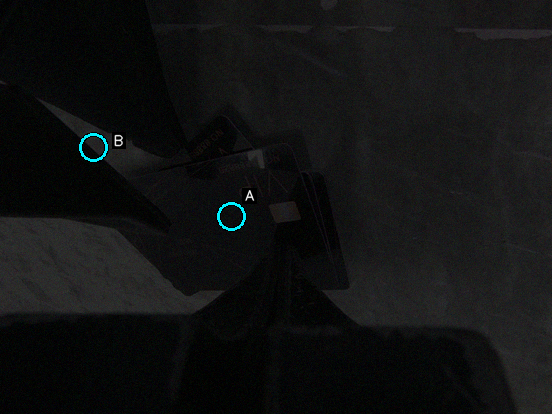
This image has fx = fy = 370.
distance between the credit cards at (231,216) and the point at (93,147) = 6.9cm
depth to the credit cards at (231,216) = 15.2cm
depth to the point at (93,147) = 16.6cm
